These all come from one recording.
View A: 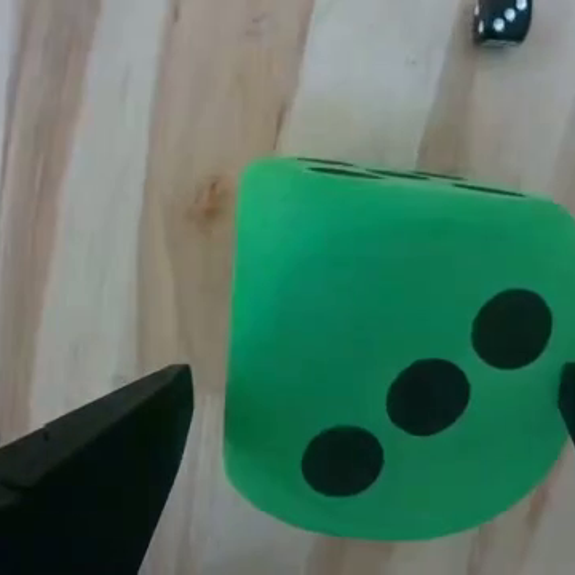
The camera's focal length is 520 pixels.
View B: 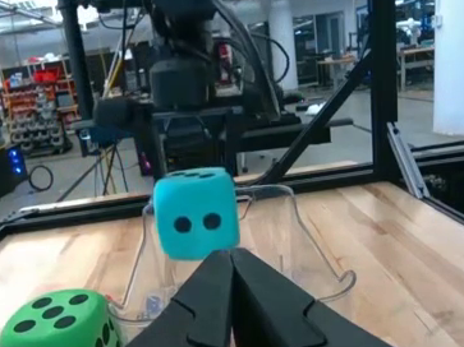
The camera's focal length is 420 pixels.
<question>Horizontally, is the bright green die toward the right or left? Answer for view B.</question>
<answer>left</answer>
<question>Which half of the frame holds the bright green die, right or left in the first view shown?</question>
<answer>right</answer>
